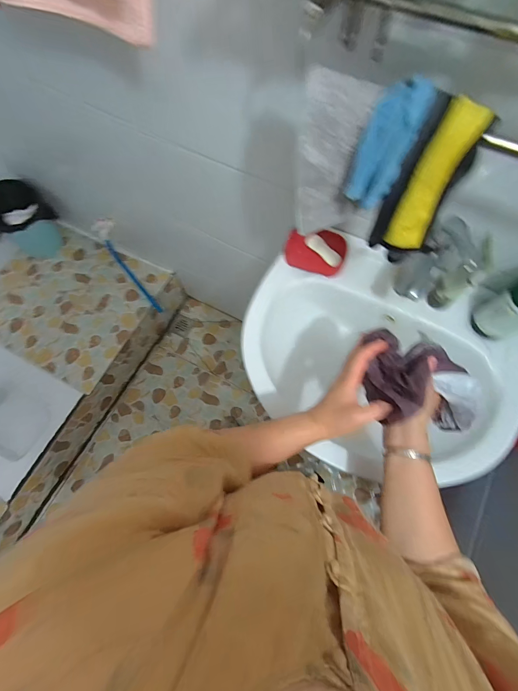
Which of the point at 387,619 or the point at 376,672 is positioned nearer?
the point at 376,672

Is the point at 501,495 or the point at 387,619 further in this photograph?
the point at 501,495

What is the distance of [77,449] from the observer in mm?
1347

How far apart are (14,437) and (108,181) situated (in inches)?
44.67

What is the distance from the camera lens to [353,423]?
16.51 inches

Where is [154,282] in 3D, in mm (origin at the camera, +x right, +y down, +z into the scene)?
(-465, -279, 1412)

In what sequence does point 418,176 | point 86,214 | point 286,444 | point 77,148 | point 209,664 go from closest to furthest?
1. point 209,664
2. point 418,176
3. point 286,444
4. point 77,148
5. point 86,214

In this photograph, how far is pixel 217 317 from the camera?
1.633 meters

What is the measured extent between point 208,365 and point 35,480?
2.643ft

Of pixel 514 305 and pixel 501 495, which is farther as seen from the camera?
pixel 501 495

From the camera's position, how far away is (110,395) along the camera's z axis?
4.600ft

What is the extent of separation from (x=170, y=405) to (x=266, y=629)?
1.354 meters

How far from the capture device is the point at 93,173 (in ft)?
4.438

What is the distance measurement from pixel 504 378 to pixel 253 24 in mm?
723

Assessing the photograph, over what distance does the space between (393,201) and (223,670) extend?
0.442 metres

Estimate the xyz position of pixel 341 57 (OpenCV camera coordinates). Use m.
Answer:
(0.096, -0.336, 0.374)

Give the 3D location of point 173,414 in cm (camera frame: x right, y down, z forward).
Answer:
(-38.7, 31.2, 142.6)

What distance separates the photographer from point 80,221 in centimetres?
145.8

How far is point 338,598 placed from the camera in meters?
0.217

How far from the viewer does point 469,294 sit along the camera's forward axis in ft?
2.089

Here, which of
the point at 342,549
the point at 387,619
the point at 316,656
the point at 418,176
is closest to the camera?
the point at 316,656

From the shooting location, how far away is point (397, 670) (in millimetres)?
183

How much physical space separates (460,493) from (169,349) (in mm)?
1277
